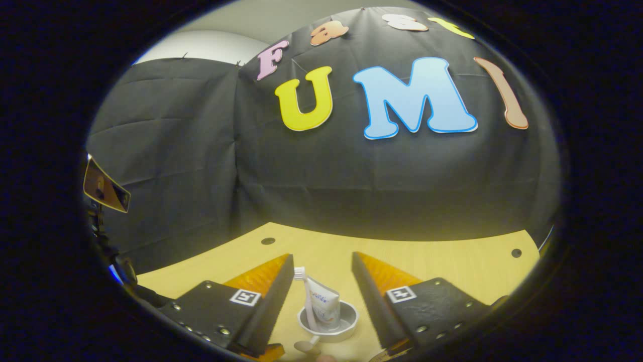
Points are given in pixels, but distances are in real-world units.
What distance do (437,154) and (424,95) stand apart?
20.0 centimetres

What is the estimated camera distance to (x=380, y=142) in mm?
449

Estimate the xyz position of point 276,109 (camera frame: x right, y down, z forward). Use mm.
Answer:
(-208, -393, 643)

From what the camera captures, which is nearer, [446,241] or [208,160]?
[446,241]

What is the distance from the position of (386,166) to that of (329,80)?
423mm

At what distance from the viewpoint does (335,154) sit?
542mm

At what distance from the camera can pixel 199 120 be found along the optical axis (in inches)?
26.50

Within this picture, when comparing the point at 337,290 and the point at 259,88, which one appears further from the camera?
the point at 259,88

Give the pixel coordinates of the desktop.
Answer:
(452,271)

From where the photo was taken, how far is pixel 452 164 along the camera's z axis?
332mm

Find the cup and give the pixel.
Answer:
[347, 321]

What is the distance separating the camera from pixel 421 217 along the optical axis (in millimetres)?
412

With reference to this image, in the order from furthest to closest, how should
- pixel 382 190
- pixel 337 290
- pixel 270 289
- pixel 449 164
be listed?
pixel 382 190 > pixel 449 164 > pixel 337 290 > pixel 270 289

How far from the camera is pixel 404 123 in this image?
0.390 m

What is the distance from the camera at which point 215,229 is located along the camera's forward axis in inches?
30.60

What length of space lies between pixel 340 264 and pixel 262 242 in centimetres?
29.7

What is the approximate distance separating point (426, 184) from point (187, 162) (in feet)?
3.511

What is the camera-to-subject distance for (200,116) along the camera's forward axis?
2.199 ft

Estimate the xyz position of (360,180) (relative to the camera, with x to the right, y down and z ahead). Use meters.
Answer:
(0.126, -0.019, 0.509)
